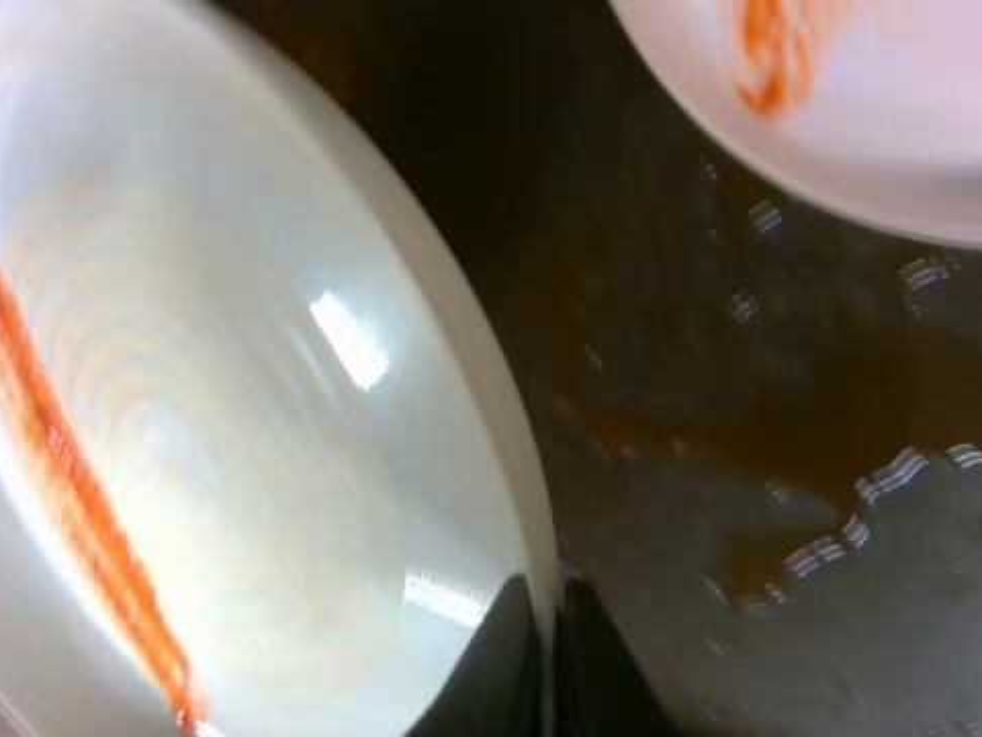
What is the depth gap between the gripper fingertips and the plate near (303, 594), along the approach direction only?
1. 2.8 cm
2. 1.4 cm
1
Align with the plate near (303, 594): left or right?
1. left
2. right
1
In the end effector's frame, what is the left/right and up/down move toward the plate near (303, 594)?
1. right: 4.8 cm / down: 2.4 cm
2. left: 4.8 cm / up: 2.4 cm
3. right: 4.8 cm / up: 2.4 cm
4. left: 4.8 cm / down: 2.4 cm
4
